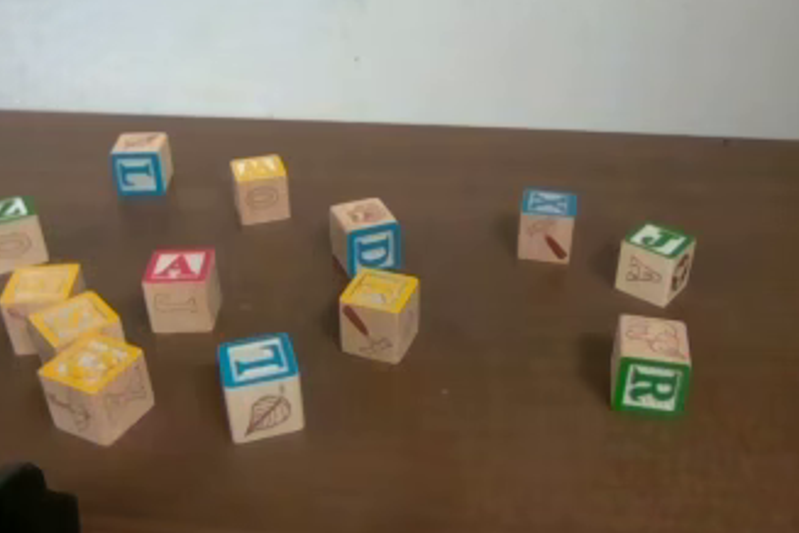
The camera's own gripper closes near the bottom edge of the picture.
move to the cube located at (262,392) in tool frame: 7.4 centimeters to the left / 12.5 centimeters down / 19.2 centimeters forward.
